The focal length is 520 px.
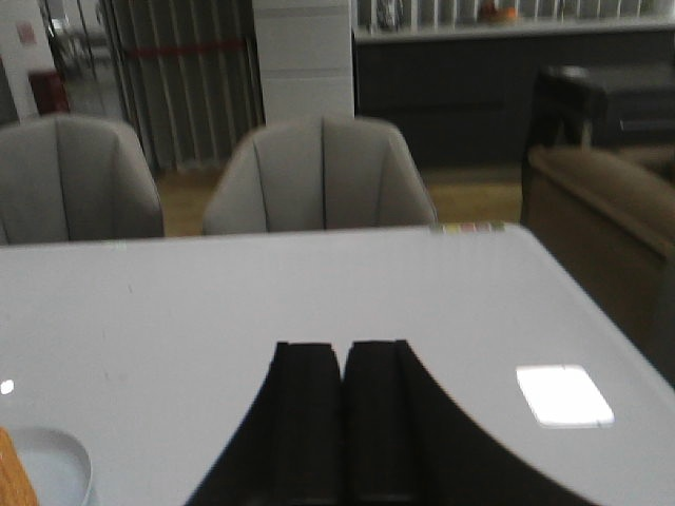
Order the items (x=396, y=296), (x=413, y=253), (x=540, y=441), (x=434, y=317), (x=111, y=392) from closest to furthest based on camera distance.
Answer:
(x=540, y=441) → (x=111, y=392) → (x=434, y=317) → (x=396, y=296) → (x=413, y=253)

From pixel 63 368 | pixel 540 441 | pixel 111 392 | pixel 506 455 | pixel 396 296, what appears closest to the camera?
pixel 506 455

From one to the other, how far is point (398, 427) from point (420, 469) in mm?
11

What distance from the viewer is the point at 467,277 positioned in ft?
2.602

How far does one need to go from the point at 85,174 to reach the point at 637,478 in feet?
3.870

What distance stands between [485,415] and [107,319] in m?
0.506

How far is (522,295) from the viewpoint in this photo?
739mm

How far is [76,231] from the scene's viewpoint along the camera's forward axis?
1240mm

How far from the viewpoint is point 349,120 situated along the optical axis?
3.690 ft

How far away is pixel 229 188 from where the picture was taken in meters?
1.068

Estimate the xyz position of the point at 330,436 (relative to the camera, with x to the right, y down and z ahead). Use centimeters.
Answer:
(-0.1, 3.2, 8.6)

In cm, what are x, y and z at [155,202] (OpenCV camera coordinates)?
(-39.1, -8.3, 114.2)

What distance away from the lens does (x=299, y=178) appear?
111.7cm

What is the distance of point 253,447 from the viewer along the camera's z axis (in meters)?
0.082

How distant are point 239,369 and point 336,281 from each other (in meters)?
0.236

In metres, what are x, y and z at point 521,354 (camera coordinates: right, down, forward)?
(0.220, 0.134, 0.614)

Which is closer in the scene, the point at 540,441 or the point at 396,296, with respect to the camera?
the point at 540,441

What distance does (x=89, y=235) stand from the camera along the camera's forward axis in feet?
4.037

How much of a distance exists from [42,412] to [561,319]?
62.0 centimetres

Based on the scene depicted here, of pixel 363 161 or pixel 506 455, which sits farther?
pixel 363 161

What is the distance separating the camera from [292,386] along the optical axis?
0.099 metres

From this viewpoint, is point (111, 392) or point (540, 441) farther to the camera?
point (111, 392)

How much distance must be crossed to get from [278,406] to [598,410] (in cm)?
53.4
